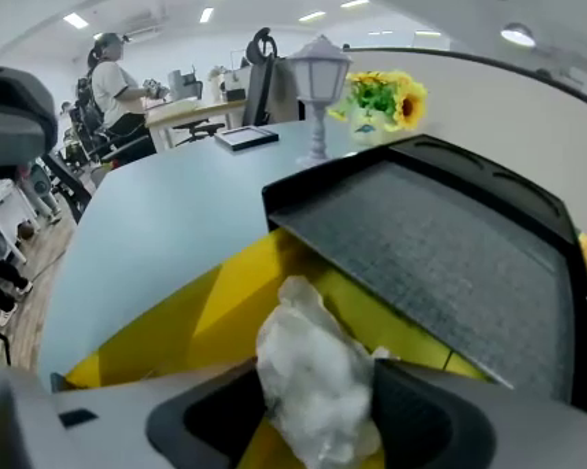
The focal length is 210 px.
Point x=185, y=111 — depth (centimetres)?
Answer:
123.8
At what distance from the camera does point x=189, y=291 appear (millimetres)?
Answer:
117
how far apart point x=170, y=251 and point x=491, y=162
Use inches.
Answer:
14.7
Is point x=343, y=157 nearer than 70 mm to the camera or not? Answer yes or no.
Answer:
No.
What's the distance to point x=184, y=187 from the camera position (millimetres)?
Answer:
316
